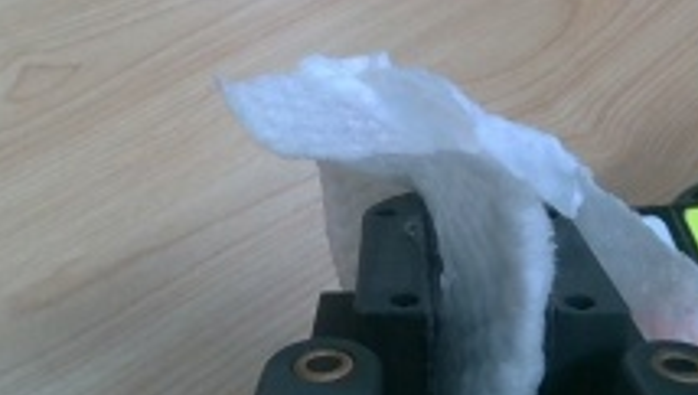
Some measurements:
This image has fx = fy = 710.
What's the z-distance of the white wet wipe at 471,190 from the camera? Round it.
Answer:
Roughly 3 in
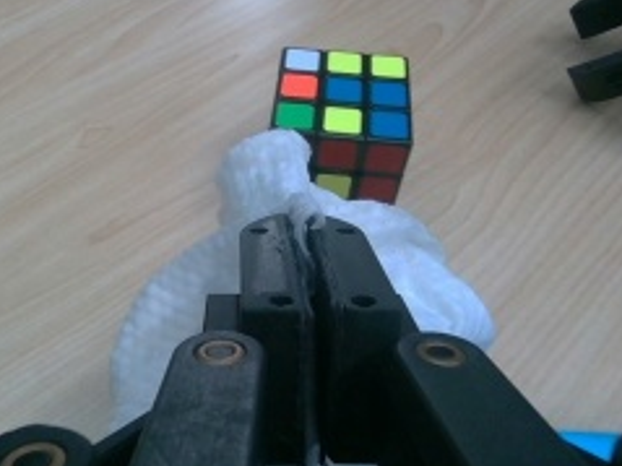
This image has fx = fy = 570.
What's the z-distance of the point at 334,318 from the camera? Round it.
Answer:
Roughly 3 in
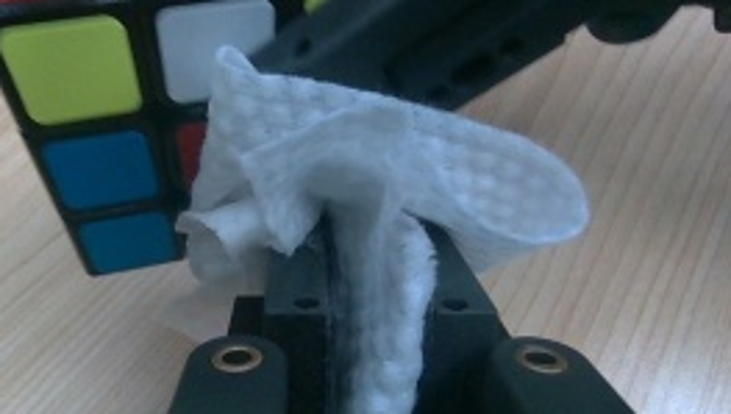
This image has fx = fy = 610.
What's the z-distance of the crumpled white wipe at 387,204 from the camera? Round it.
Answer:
Roughly 3 in
